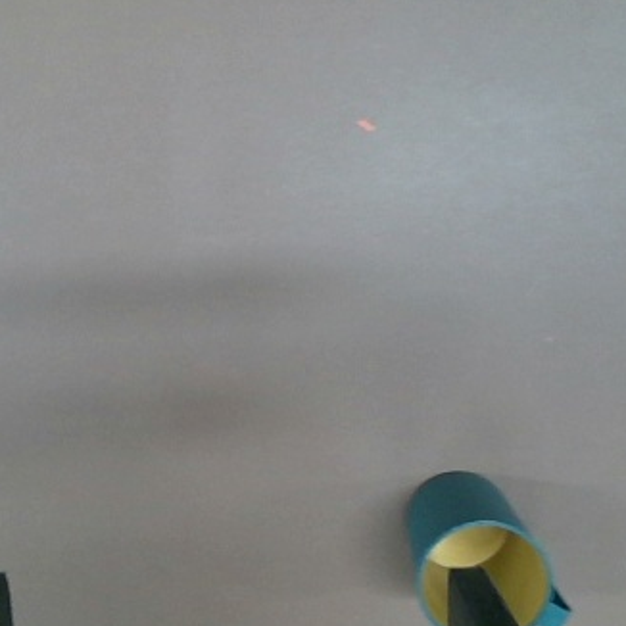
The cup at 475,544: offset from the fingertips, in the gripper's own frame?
6.1 in right, 5.9 in down and 14.0 in forward.
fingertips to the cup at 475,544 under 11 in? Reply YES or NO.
NO.
